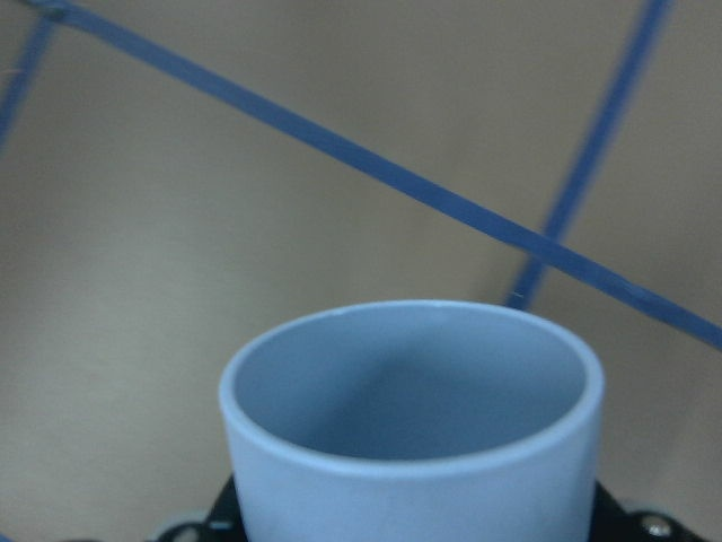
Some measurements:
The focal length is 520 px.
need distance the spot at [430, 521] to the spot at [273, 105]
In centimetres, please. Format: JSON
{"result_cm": 19.3}
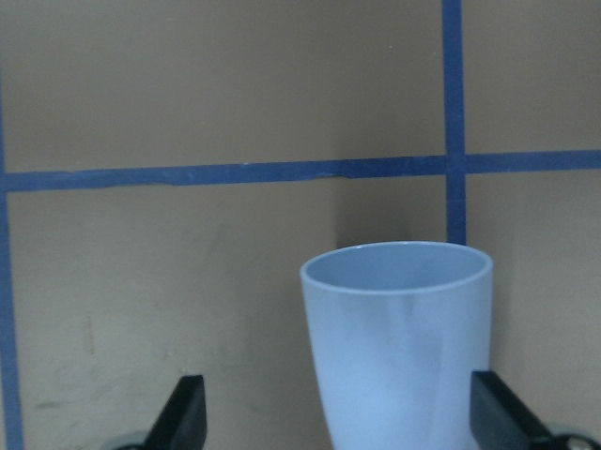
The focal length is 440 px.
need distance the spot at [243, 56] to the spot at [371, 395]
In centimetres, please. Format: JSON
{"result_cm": 17.0}
